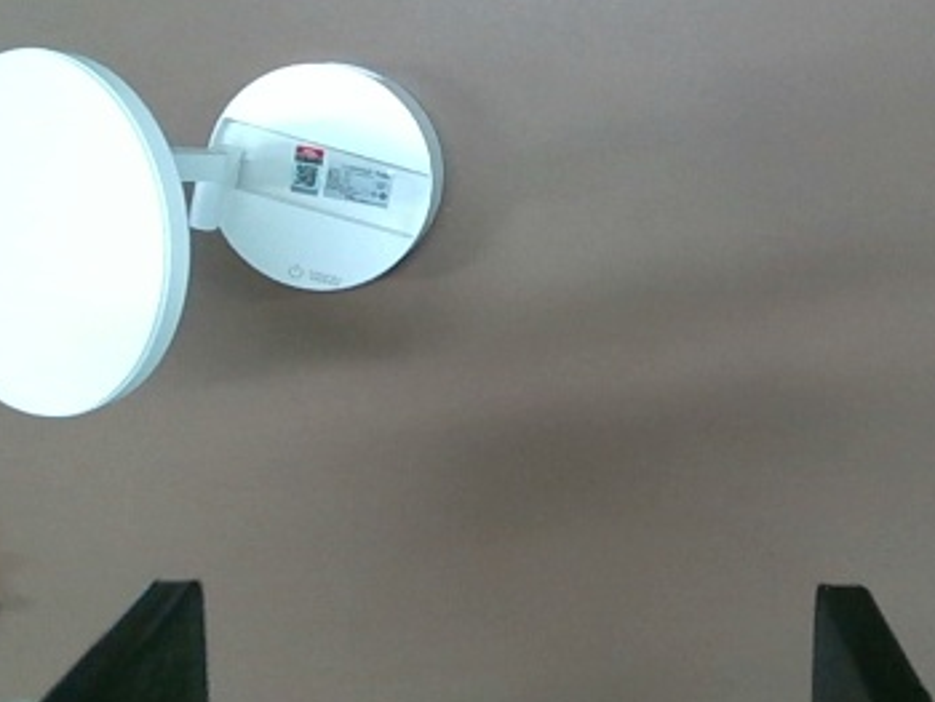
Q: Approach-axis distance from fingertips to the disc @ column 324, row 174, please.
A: approx. 37.5 centimeters
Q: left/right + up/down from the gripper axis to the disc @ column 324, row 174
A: left: 12.1 centimeters, up: 5.1 centimeters
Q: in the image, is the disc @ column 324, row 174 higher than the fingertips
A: yes
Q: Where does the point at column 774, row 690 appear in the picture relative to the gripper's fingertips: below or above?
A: below
